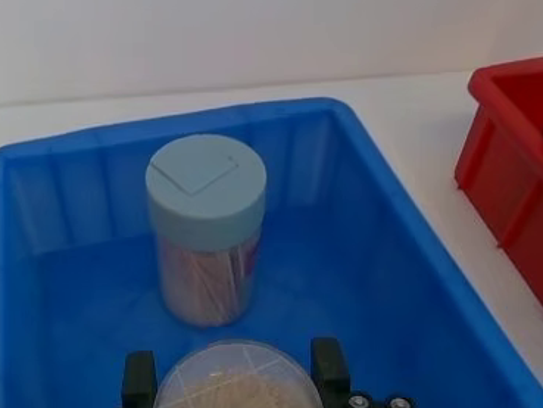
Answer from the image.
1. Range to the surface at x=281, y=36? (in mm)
396
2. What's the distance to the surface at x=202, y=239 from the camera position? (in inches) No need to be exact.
9
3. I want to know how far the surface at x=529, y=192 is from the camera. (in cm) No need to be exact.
30
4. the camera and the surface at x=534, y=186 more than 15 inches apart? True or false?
False
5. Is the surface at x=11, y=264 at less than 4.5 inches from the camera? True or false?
False
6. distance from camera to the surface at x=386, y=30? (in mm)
414
